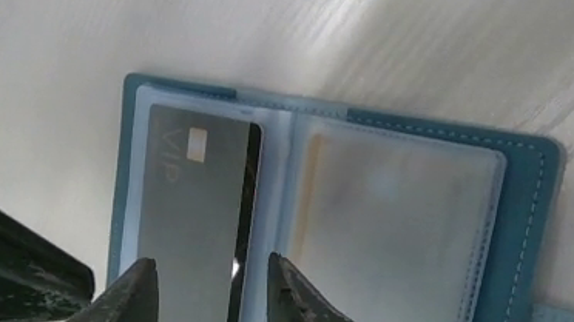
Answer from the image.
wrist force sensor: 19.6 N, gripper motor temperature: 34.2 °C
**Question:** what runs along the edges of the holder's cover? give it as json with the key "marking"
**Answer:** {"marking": "a line of stitching"}

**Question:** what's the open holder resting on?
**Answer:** the open holder is lying on a pale, faintly streaked surface.

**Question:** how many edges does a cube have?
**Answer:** a cube has 12 edges.

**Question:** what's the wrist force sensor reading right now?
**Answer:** the wrist force sensor reads 19.6 N.

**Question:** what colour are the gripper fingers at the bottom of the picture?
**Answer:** the gripper fingers are black.

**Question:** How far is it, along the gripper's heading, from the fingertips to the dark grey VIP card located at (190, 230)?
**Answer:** roughly 1.9 inches

